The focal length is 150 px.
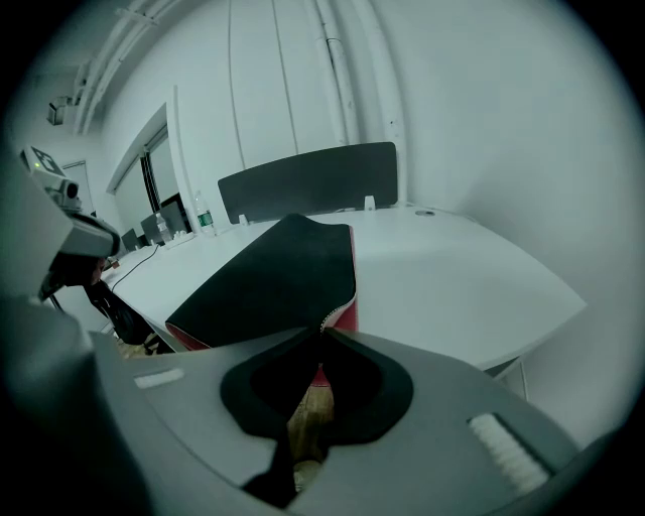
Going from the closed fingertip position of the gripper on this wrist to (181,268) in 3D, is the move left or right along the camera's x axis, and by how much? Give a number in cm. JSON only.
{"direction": "left", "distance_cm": 42.0}

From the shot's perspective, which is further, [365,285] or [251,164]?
[251,164]

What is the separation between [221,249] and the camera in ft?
1.456

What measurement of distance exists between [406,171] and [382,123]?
9.67 inches

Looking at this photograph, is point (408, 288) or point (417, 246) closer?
point (408, 288)

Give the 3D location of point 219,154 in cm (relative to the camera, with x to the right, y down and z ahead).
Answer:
(-57.8, -55.4, 65.9)

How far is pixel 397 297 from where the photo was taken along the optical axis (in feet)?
0.551

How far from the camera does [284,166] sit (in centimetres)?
55.0

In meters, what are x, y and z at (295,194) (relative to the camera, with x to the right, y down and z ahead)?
(-0.113, -0.250, 0.602)

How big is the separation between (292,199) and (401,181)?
17.70 inches

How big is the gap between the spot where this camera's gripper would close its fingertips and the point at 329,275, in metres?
0.114

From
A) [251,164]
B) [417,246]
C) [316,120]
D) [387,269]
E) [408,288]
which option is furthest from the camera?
[251,164]

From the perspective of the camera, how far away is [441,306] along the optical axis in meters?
0.140

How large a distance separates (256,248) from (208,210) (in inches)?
22.20

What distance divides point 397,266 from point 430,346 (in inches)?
5.28

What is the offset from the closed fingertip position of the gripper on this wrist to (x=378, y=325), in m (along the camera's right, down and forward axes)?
(0.063, 0.019, 0.034)

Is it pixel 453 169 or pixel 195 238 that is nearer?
pixel 453 169

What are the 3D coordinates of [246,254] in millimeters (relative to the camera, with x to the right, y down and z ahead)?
(-126, 1, 234)

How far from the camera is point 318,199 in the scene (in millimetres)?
598

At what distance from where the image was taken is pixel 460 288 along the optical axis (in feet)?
0.505

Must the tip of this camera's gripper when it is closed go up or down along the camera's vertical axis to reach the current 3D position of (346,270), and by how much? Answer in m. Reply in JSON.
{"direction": "up", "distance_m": 0.028}

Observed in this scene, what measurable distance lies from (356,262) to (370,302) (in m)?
0.094

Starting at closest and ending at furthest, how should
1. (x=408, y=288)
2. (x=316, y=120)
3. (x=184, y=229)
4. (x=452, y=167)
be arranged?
1. (x=408, y=288)
2. (x=452, y=167)
3. (x=316, y=120)
4. (x=184, y=229)

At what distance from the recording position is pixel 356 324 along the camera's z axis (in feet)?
0.491

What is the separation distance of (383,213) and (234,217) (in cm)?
69.8

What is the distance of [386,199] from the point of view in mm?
551

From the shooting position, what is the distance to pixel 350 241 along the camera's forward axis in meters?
0.323
